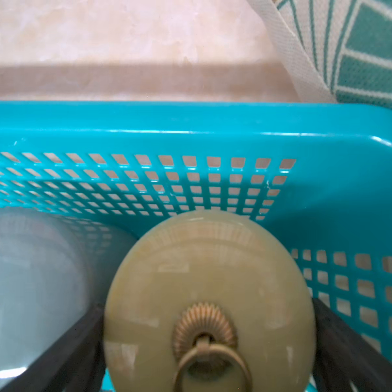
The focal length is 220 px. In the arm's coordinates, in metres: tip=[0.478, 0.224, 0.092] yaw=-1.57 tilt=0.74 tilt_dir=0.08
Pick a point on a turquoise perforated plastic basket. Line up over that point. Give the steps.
Turquoise perforated plastic basket: at (195, 125)
Spot straight below the gripper: (204, 318)
Error right in the picture ≈ -0.003 m
Error up in the picture ≈ 0.071 m
Picture right, in the arm's axes = (cos(yaw), sin(yaw)) = (cos(-1.57), sin(-1.57)) = (0.001, -1.000)
Picture up, in the arm's axes = (-sin(yaw), cos(yaw)) = (1.000, 0.001)
Move = error right * picture right + error up * picture up = -0.003 * (0.001, -1.000) + 0.071 * (1.000, 0.001) = (0.071, 0.003) m
Goal = tip + move = (0.478, 0.224) + (0.071, 0.003) = (0.549, 0.227) m
Distance to move = sqrt(0.071^2 + 0.003^2) = 0.071 m
Lined up before moving (within 0.02 m)? 0.071 >= 0.02, so no
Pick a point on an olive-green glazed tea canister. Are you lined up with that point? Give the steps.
Olive-green glazed tea canister: at (208, 271)
Spot straight below the gripper: (204, 318)
Error right in the picture ≈ 0.003 m
Error up in the picture ≈ 0.019 m
Picture right, in the arm's axes = (cos(yaw), sin(yaw)) = (cos(-1.57), sin(-1.57)) = (0.001, -1.000)
Picture up, in the arm's axes = (-sin(yaw), cos(yaw)) = (1.000, 0.001)
Move = error right * picture right + error up * picture up = 0.003 * (0.001, -1.000) + 0.019 * (1.000, 0.001) = (0.019, -0.003) m
Goal = tip + move = (0.478, 0.224) + (0.019, -0.003) = (0.497, 0.221) m
Distance to move = sqrt(0.019^2 + (-0.003)^2) = 0.019 m
Lined up (within 0.02 m)? 0.019 < 0.02, so yes
